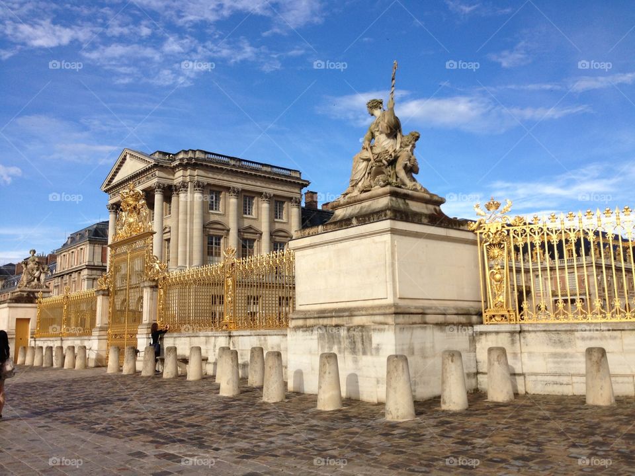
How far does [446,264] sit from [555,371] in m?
2.61

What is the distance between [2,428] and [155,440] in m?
3.17

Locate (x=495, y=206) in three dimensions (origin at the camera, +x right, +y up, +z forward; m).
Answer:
(3.33, 0.59, 10.87)

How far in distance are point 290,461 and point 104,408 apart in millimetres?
5674

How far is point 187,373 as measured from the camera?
1519cm

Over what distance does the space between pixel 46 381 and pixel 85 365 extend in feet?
15.3

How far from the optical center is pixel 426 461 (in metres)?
5.71

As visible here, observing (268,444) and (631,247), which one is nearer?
(268,444)

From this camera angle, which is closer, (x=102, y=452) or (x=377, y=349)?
(x=102, y=452)

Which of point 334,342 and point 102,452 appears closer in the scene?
point 102,452

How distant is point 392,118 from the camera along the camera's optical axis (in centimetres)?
1127

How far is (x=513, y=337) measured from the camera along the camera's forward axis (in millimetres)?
10086

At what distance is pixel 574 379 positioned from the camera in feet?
30.5

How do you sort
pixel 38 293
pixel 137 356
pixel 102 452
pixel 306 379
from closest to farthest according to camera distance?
pixel 102 452
pixel 306 379
pixel 137 356
pixel 38 293

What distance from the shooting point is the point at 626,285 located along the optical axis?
9.25 metres

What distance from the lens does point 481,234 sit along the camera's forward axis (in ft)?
36.8

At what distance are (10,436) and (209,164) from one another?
5433cm

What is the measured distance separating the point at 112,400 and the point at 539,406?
25.5ft

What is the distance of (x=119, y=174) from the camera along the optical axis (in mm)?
68938

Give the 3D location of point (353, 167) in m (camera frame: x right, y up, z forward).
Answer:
(0.73, 1.42, 11.73)

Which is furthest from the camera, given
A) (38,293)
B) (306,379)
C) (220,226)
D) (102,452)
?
(220,226)

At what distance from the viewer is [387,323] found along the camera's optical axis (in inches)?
374

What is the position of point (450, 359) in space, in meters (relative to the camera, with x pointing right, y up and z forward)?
(1.94, -1.78, 8.47)
